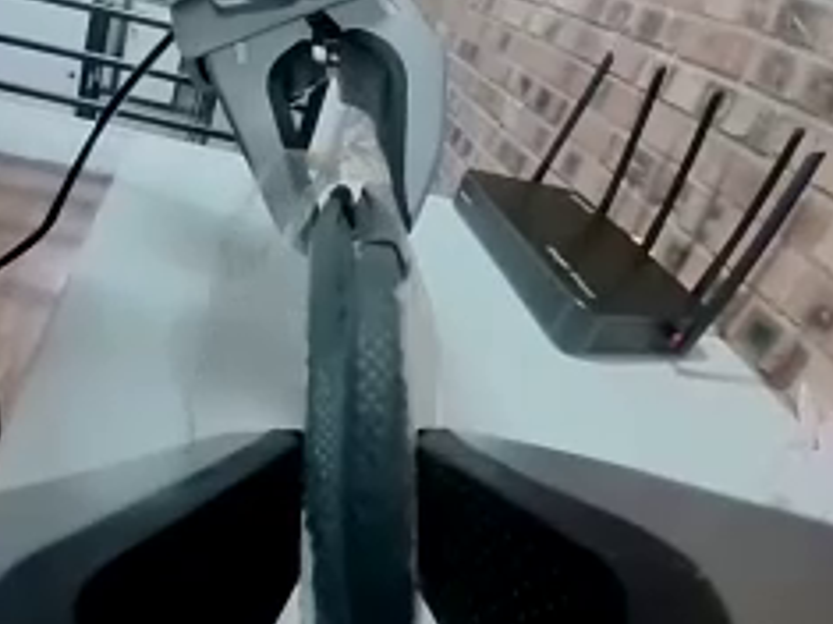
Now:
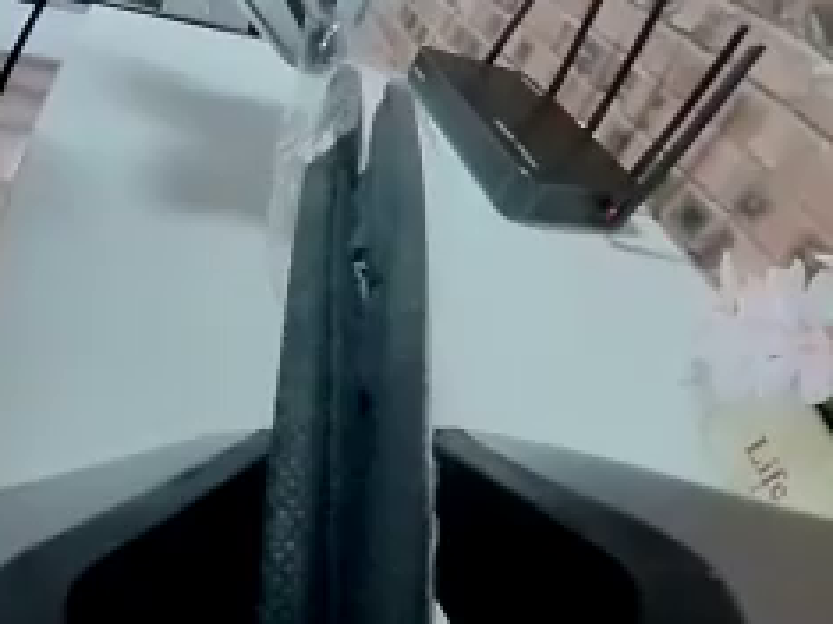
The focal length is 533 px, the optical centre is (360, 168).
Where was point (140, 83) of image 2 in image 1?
[183, 220]
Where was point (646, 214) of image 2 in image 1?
[714, 335]
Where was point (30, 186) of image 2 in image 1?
[72, 318]
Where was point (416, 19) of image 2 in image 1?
[460, 134]
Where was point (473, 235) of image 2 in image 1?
[529, 376]
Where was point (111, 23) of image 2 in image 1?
[160, 157]
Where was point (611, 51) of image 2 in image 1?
[662, 162]
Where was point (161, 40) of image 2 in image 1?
[205, 180]
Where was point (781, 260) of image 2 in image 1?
out of view
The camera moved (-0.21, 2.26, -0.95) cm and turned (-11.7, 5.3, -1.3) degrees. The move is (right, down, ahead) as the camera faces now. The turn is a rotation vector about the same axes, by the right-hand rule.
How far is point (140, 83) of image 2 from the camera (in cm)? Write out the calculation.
In image 1: (183, 220)
Lens distortion: too large to triangulate
Estimated depth: about 40.4 cm
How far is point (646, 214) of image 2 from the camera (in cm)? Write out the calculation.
In image 1: (714, 335)
Lens distortion: too large to triangulate
Estimated depth: about 56.5 cm
